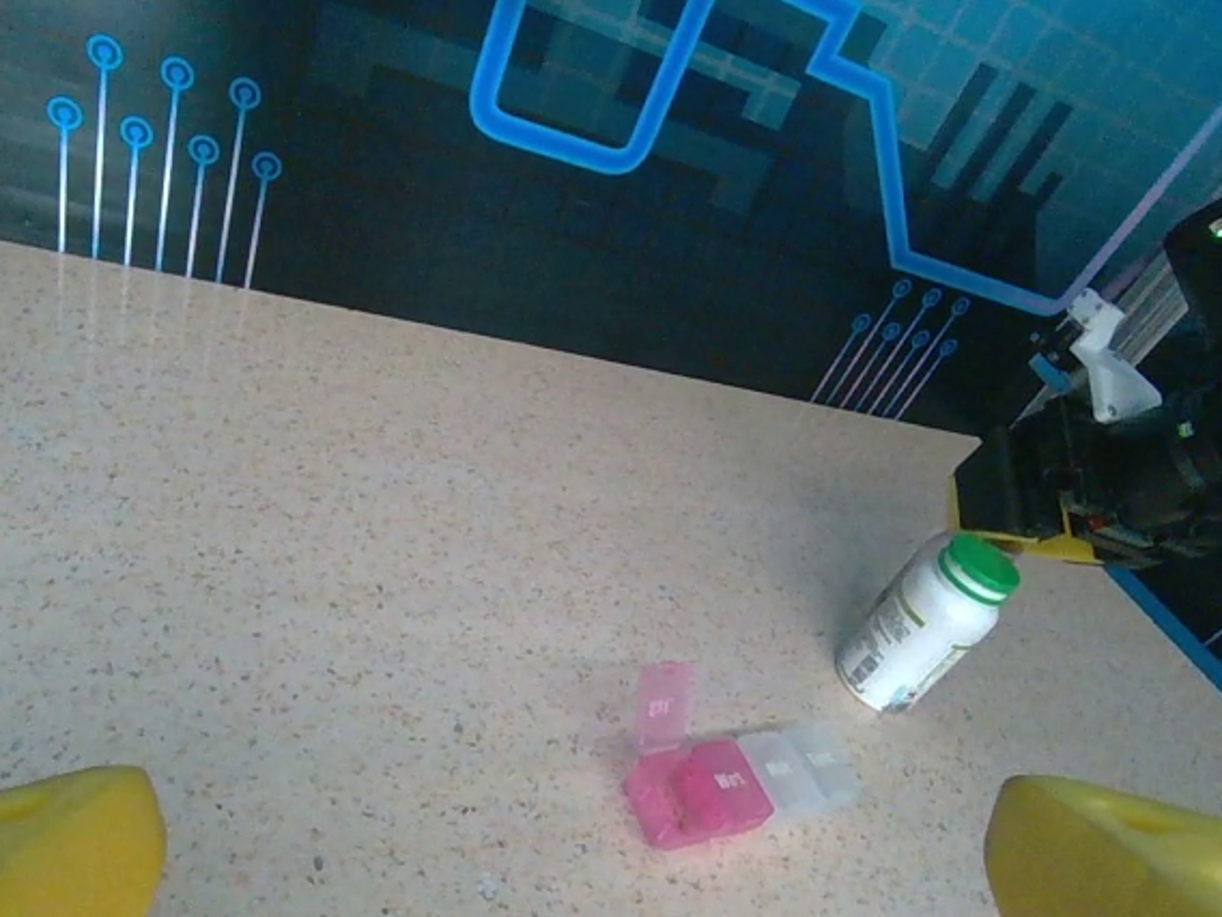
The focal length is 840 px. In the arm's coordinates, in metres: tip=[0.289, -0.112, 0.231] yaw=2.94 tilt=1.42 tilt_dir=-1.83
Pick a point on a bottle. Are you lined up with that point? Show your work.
Bottle: pixel (919, 621)
Going straight down, the gripper lands: below the image
Error right in the image ≈ 0.258 m
Error up in the image ≈ 0.274 m
Image right, in the arm's axes = (cos(yaw), sin(yaw)) = (cos(2.94), sin(2.94)) = (-0.980, 0.200)
Image up, in the arm's axes = (-sin(yaw), cos(yaw)) = (-0.200, -0.980)
Move = error right * image right + error up * image up = 0.258 * (-0.980, 0.200) + 0.274 * (-0.200, -0.980) = (-0.308, -0.217) m
Goal = tip + move = (0.289, -0.112) + (-0.308, -0.217) = (-0.019, -0.329) m
Distance to move = sqrt((-0.308)^2 + (-0.217)^2) = 0.377 m
Lined up (within 0.02 m)? 0.377 >= 0.02, so no
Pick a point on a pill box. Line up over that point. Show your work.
Pill box: pixel (732, 782)
Going straight down, the gripper lands: below the image
Error right in the image ≈ 0.155 m
Error up in the image ≈ 0.175 m
Image right, in the arm's axes = (cos(yaw), sin(yaw)) = (cos(2.94), sin(2.94)) = (-0.980, 0.200)
Image up, in the arm's axes = (-sin(yaw), cos(yaw)) = (-0.200, -0.980)
Move = error right * image right + error up * image up = 0.155 * (-0.980, 0.200) + 0.175 * (-0.200, -0.980) = (-0.187, -0.140) m
Goal = tip + move = (0.289, -0.112) + (-0.187, -0.140) = (0.102, -0.252) m
Distance to move = sqrt((-0.187)^2 + (-0.140)^2) = 0.234 m
Lined up to begin with (within 0.02 m)? 0.234 >= 0.02, so no
